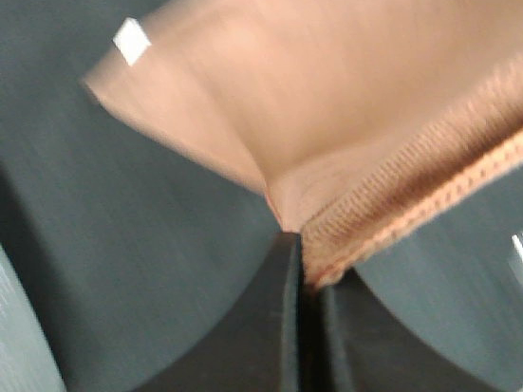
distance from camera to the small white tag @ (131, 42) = 45 centimetres
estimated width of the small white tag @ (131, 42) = 3 centimetres
